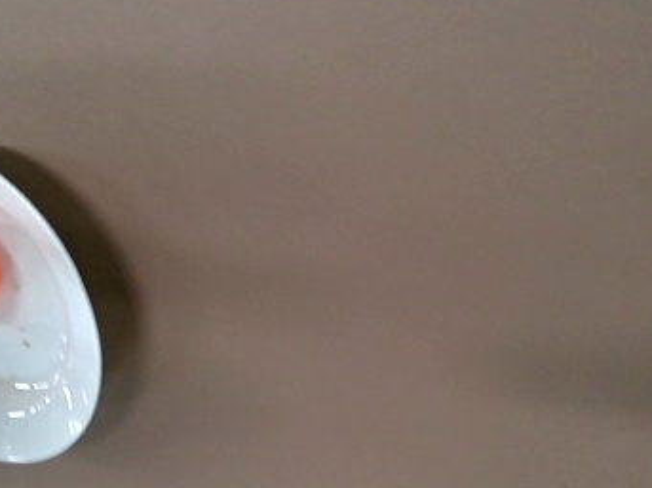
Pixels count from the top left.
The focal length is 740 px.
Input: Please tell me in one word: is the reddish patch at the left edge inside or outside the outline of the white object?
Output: Inside
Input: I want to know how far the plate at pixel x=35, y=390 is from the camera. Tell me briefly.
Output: The depth is 48.7 cm.
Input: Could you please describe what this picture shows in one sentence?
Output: A shiny white dish with a reddish patch in it is partly visible at the left edge of a plain brownish surface, with soft shadows around.
